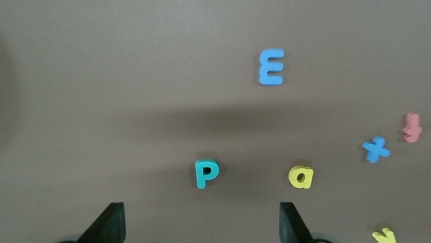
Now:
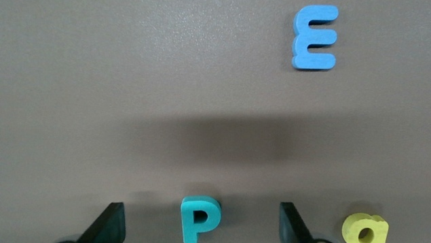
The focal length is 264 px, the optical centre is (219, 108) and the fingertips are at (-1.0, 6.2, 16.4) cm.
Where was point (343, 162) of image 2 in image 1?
[289, 136]
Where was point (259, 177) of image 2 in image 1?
[241, 147]
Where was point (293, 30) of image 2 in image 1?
[258, 63]
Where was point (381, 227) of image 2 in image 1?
[309, 172]
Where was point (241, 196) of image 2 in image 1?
[231, 158]
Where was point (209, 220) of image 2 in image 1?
[212, 173]
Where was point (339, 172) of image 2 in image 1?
[287, 142]
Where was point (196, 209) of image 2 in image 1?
[204, 166]
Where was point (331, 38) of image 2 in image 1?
[280, 67]
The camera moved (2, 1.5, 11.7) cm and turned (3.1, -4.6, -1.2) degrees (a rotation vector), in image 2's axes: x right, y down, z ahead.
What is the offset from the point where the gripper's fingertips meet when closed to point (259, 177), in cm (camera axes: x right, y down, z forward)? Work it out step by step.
Same point in image 1: (241, 147)
Lens distortion: small
With the camera's turn undone = (241, 147) rotated by (-3.1, 4.6, 1.2) degrees = (262, 163)
Parallax in y = 163 - 177 = -14 px
Pixels from centre = 163 - 108 = 55 px
Depth = (focal length * move down - pixels from centre * move ahead) / parallax = (264 * 1.5 - 55 * 11.7) / (-14) = (396 - 643.5) / (-14) = -247.5 / (-14) = 17.7 cm
Right of the camera = (x - centre x) * depth / focal length = (259 - 219) * 17.7 / 264 = 2.7 cm
Down from the camera = (y - centre y) * depth / focal length = (177 - 108) * 17.7 / 264 = 4.6 cm
From the fingertips = (right, down, depth) - fingertips = (2.7, 4.6, 17.7) - (-1.0, 6.2, 16.4) = (3.7, -1.6, 1.3) cm
Is that point where the fingertips would close? maybe
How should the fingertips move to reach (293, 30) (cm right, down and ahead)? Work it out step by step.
Same point in image 1: (258, 63)
Lens distortion: small
With the camera's turn undone = (258, 63) rotated by (-3.1, 4.6, 1.2) degrees = (280, 78)
Parallax in y = 78 - 30 = 48 px
Pixels from centre = 78 - 108 = -30 px
Depth = (focal length * move down - pixels from centre * move ahead) / parallax = (264 * 1.5 - (-30) * 11.7) / 48 = (396 - (-351)) / 48 = 747 / 48 = 15.6 cm
Right of the camera = (x - centre x) * depth / focal length = (293 - 219) * 15.6 / 264 = 4.4 cm
Down from the camera = (y - centre y) * depth / focal length = (30 - 108) * 15.6 / 264 = -4.6 cm
From the fingertips = (right, down, depth) - fingertips = (4.4, -4.6, 15.6) - (-1.0, 6.2, 16.4) = (5.4, -10.8, -0.8) cm
Is that point where the fingertips would close? no
